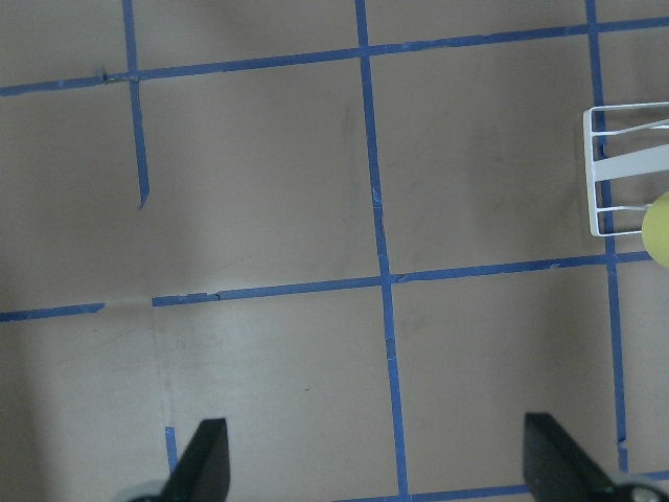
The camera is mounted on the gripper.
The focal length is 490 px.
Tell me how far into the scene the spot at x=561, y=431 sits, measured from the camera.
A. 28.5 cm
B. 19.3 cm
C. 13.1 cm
C
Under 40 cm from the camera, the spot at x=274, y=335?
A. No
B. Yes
A
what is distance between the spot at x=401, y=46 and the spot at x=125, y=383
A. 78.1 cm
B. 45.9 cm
B
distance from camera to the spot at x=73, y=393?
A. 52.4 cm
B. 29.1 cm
A
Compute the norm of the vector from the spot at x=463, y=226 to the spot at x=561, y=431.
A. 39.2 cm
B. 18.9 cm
A
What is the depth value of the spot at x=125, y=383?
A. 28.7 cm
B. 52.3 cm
B
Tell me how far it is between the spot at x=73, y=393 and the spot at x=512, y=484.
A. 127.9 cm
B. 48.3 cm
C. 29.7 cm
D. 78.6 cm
B
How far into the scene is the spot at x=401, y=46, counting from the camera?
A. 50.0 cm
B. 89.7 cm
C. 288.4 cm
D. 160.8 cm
A
